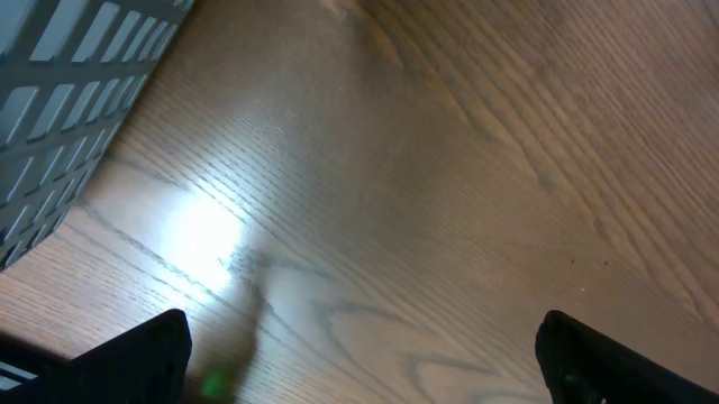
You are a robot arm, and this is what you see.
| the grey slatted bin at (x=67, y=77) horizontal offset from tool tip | left 12.4 centimeters |
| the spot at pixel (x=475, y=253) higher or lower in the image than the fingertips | higher |
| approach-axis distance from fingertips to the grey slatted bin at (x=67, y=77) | 8.9 centimeters |
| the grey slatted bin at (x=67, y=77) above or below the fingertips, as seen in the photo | above |
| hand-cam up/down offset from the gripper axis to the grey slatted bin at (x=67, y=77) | up 5.2 centimeters |
